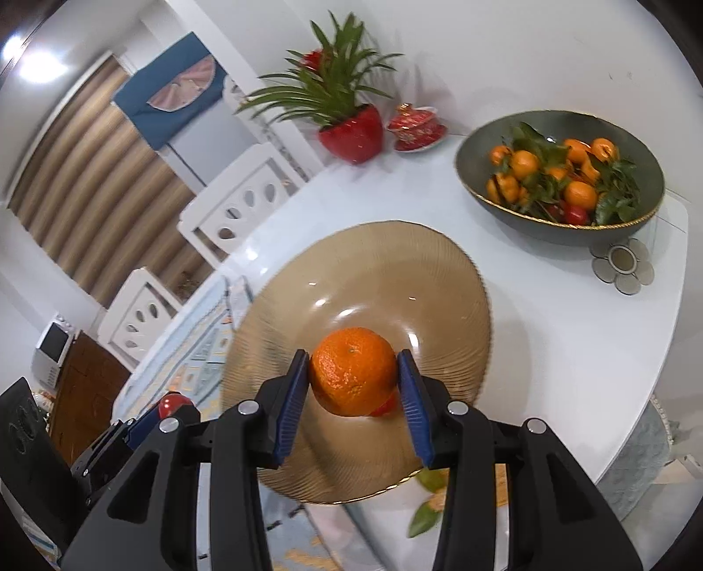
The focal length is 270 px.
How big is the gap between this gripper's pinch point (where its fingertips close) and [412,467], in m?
0.084

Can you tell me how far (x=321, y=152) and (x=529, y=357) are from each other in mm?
685

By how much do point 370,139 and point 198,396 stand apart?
59.7 centimetres

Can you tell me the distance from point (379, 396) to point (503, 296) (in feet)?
0.622

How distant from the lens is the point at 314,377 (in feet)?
0.373

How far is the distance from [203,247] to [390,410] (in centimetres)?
70.5

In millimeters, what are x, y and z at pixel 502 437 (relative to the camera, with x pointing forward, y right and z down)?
(66, 47, 46)

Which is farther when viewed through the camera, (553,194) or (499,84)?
(499,84)

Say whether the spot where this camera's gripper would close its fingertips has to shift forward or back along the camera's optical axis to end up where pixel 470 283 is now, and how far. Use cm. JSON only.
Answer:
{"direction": "forward", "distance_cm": 6.4}

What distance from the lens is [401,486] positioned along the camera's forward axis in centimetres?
18.0

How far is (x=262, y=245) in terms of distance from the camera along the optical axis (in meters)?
0.579

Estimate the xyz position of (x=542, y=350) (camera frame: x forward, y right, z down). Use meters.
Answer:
(0.186, 0.162, 0.051)

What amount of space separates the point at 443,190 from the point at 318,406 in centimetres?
34.5

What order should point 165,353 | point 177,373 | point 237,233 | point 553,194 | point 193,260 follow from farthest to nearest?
point 193,260, point 237,233, point 165,353, point 177,373, point 553,194

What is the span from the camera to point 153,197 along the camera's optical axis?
137.6 cm

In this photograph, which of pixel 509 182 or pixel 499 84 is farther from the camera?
pixel 499 84

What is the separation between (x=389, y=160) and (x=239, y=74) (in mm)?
533

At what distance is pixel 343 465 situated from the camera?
197mm

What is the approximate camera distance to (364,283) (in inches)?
12.07

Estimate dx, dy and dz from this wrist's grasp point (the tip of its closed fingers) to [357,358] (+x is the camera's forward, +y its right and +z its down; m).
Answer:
(-0.018, 0.001, -0.008)

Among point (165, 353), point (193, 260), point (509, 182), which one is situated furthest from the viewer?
point (193, 260)

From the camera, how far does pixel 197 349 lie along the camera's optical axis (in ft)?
1.408

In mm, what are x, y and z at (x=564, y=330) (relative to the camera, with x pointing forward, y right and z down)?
(182, 186, 35)

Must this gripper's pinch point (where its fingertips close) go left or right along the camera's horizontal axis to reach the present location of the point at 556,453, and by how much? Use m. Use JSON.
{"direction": "right", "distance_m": 0.057}

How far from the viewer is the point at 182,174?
928mm

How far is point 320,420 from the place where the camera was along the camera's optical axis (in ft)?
0.817

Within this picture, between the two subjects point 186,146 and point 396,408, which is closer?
point 396,408
